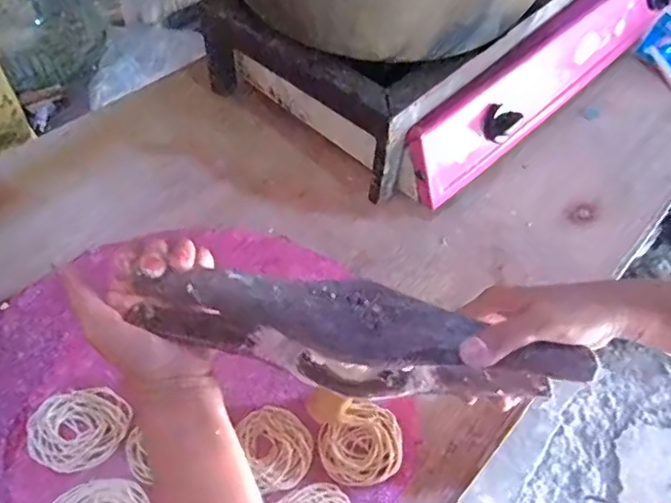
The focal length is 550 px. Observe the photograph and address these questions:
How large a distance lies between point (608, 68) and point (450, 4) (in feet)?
1.467

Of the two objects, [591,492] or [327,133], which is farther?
[591,492]

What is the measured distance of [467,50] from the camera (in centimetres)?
60.9

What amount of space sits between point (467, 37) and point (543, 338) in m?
0.362

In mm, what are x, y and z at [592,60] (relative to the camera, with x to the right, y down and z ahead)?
(394, -293, 838)

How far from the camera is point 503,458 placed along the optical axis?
56.06 inches

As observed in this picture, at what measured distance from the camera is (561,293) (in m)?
0.385

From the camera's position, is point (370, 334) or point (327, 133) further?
point (327, 133)

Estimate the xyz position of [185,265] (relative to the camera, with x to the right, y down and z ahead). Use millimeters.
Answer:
(-100, 10, 364)

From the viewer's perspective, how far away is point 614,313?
1.219 feet

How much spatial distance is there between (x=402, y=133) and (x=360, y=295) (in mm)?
273

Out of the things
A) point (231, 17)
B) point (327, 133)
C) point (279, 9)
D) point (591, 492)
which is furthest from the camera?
point (591, 492)

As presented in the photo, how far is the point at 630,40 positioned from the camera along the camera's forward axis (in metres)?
0.857

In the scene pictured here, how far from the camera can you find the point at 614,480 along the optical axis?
142.7 centimetres

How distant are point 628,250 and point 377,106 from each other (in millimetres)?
352

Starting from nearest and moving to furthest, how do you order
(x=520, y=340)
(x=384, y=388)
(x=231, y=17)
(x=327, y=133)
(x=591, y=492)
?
(x=520, y=340)
(x=384, y=388)
(x=231, y=17)
(x=327, y=133)
(x=591, y=492)

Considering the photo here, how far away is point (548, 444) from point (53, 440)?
4.329 feet

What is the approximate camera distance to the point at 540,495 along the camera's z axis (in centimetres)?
140.0

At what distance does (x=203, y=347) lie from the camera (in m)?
0.404

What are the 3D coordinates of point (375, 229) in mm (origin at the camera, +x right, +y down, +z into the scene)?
(48, -27, 651)

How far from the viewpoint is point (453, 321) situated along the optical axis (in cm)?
37.2

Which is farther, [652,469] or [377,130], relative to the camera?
[652,469]
